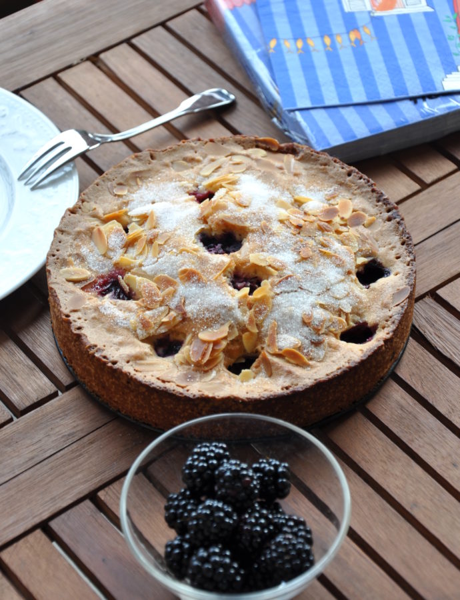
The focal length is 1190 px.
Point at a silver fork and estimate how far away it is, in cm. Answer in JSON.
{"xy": [91, 141], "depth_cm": 84.5}
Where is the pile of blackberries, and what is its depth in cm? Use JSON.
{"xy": [234, 525], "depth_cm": 58.8}
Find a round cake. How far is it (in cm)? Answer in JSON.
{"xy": [231, 283], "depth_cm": 72.2}
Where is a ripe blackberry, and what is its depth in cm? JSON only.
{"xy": [281, 561], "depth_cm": 58.1}
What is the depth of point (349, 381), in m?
0.688
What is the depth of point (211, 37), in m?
0.947
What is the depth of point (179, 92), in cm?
90.8
